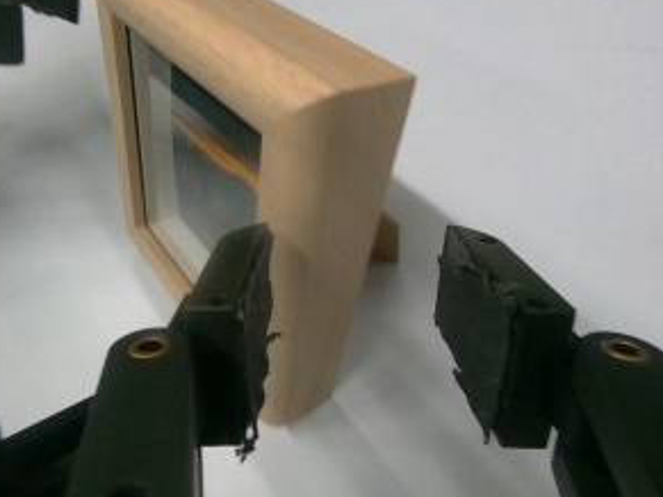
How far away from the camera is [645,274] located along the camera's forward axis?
0.19 metres

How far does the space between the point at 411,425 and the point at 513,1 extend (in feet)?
0.87

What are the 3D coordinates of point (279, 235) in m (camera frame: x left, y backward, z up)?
(0.013, -0.119, 0.003)

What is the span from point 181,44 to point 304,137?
4.9 cm

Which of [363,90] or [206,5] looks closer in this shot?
[363,90]

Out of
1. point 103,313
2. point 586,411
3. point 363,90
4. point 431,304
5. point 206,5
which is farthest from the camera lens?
point 103,313

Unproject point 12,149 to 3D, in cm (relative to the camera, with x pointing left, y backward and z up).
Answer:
(20.1, -29.9, 6.2)

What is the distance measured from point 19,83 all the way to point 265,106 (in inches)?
13.12

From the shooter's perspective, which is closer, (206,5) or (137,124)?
(206,5)

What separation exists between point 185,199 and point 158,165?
19 millimetres

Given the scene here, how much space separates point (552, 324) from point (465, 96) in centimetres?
21.5

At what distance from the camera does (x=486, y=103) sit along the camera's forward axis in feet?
0.84

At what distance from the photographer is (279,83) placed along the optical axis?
0.10 metres

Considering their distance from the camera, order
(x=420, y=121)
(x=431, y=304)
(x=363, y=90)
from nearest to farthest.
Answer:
(x=363, y=90) < (x=431, y=304) < (x=420, y=121)

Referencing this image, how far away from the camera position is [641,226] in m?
0.20

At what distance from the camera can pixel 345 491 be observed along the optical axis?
162 mm

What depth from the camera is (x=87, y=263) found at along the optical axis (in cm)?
23.6

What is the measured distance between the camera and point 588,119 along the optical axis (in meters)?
0.24

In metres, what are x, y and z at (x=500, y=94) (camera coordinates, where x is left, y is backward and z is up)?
(-0.087, -0.260, 0.080)

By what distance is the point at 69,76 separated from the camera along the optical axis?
33.8cm

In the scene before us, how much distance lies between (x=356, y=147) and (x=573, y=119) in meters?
0.18

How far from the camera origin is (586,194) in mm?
215

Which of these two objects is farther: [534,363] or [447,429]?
[447,429]
